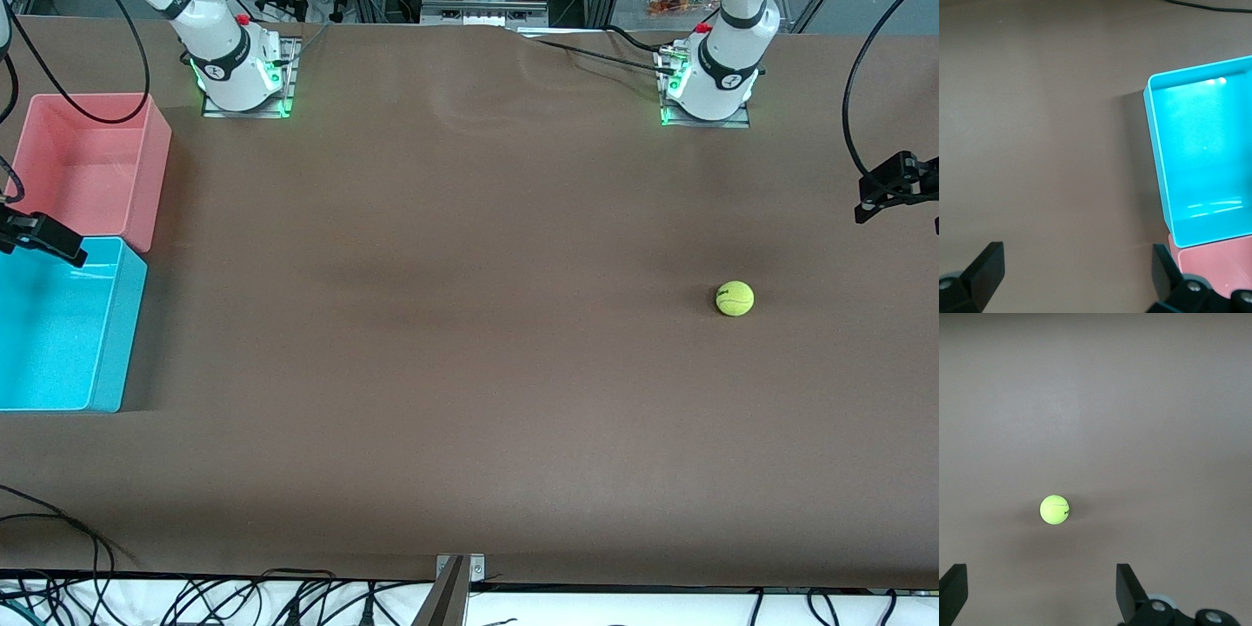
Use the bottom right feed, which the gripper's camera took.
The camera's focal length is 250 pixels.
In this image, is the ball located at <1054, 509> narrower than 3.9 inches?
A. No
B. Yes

B.

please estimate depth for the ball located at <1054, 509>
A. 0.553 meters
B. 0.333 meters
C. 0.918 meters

A.

